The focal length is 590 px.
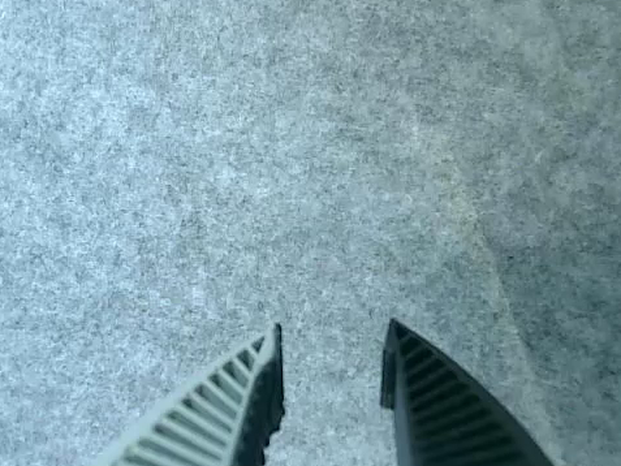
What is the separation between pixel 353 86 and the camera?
20.9 cm

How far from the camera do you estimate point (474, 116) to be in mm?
199

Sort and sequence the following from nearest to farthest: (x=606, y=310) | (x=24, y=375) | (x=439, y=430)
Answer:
(x=439, y=430) < (x=606, y=310) < (x=24, y=375)

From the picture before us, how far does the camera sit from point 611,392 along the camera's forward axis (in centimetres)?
17.9

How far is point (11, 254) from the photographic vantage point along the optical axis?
0.757 ft

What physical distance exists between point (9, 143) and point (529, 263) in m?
0.199

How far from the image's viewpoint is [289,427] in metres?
0.199

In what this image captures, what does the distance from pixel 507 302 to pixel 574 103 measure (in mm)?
70

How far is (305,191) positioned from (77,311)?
96 millimetres

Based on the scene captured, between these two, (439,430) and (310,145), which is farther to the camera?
(310,145)

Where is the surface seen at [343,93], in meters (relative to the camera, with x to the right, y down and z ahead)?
(0.012, -0.049, 0.210)

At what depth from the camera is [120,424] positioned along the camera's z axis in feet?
0.705

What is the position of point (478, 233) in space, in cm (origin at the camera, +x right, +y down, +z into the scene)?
(5.6, 0.0, 19.3)

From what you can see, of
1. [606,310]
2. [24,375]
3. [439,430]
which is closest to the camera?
[439,430]

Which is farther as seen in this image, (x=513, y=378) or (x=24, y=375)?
(x=24, y=375)

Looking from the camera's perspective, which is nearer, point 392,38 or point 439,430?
point 439,430

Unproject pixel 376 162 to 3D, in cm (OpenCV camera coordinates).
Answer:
(2.3, -2.5, 20.4)

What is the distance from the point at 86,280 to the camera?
0.223 meters

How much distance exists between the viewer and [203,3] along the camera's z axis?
22.6 centimetres

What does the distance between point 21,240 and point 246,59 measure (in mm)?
109

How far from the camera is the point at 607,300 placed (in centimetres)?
18.2

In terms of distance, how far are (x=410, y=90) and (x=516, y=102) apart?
36mm

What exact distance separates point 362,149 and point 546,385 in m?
0.100
